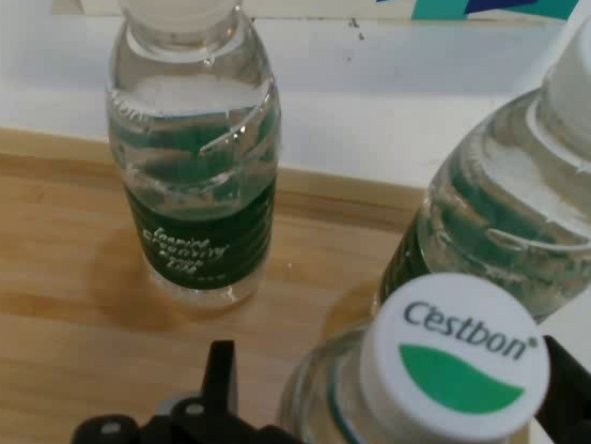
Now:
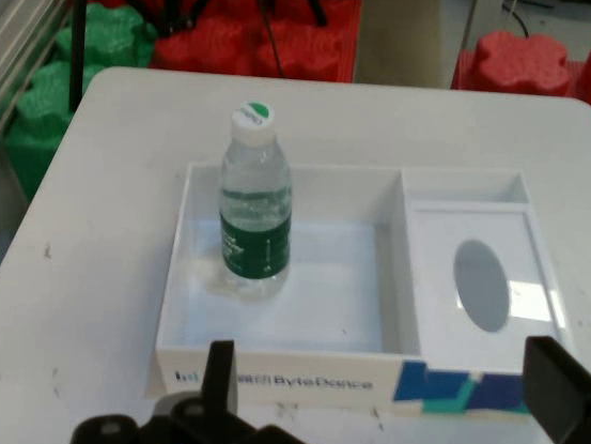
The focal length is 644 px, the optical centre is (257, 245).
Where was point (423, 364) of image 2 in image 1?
out of view
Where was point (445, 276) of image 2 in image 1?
out of view
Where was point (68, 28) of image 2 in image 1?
out of view
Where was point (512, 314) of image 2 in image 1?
out of view
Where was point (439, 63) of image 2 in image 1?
out of view
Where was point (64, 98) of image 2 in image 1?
out of view
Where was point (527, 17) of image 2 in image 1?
out of view
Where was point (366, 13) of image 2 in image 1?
out of view
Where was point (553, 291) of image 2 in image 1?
out of view
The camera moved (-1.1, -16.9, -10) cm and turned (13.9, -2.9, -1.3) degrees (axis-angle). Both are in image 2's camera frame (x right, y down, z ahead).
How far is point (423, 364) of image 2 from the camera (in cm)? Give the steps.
In image 1: out of view, so can't triangulate
Depth by eye: about 45.7 cm
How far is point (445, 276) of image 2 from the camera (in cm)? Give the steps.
In image 1: out of view, so can't triangulate
Depth by eye: about 50.9 cm
